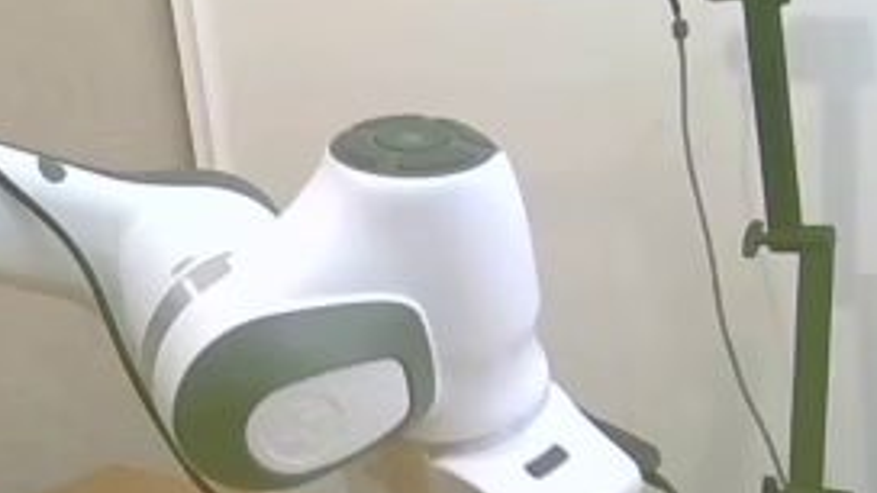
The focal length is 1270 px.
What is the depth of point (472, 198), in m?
0.505
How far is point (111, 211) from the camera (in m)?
0.574
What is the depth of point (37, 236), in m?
0.559
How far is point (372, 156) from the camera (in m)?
0.506
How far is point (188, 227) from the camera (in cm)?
56.4
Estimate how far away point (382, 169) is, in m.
0.501
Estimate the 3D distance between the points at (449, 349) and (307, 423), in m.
0.071
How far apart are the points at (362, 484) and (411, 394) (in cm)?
19.0
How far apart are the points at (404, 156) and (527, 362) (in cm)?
11.5
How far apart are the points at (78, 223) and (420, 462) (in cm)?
18.7
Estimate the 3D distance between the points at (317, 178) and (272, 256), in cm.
3.9
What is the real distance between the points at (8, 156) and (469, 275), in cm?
20.3
